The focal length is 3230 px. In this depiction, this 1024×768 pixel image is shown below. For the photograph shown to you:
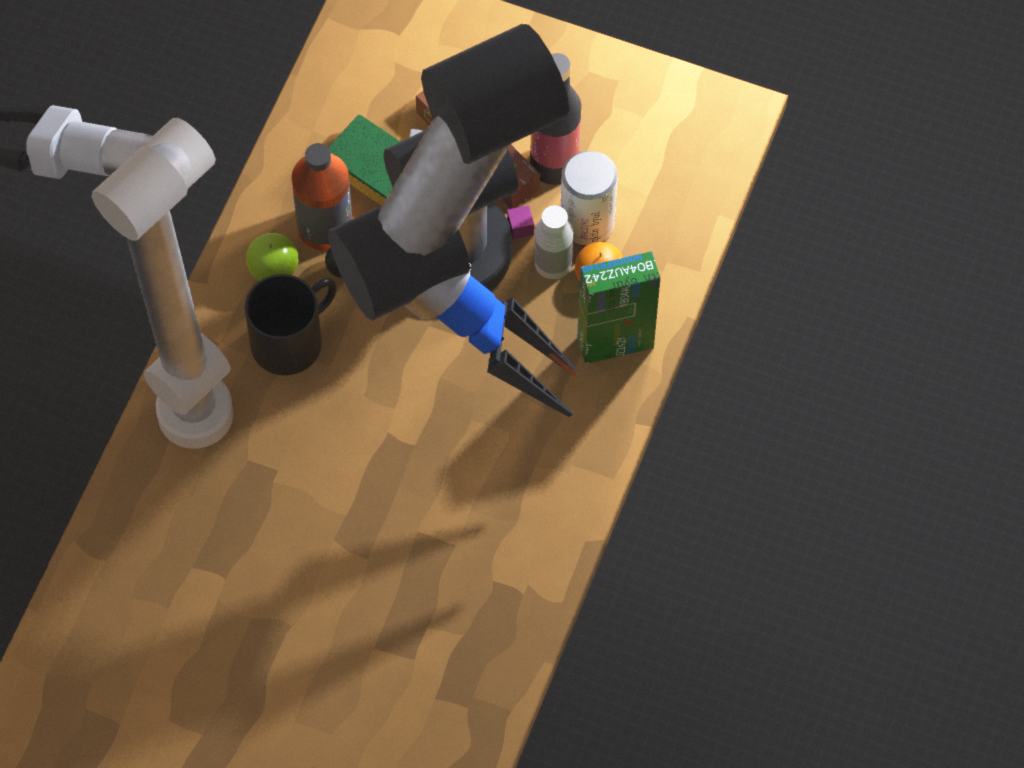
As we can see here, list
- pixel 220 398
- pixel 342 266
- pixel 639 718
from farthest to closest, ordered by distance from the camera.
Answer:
1. pixel 639 718
2. pixel 220 398
3. pixel 342 266

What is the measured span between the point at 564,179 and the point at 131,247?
0.614 m

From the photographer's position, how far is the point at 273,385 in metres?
3.828

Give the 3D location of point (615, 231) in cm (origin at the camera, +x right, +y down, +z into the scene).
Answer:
(12.6, -18.5, 392.1)

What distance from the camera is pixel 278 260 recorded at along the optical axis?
384.2 centimetres

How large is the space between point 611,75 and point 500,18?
161 millimetres

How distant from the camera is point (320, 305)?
3.843 metres

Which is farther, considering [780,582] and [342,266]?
[780,582]

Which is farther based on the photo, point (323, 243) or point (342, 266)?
point (323, 243)

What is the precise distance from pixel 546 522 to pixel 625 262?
0.317 metres

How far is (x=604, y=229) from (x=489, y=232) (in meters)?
0.138

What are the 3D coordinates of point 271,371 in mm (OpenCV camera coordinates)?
(-285, -15, 3831)

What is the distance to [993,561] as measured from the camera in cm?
453.2

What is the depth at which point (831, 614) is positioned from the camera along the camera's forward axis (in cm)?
449.6

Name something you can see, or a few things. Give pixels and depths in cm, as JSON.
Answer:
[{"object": "bottle", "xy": [320, 195], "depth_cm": 379.5}, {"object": "box", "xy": [618, 307], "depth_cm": 372.9}]

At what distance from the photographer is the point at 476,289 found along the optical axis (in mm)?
3559

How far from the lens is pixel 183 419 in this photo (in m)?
3.764

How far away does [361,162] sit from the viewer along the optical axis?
3924mm
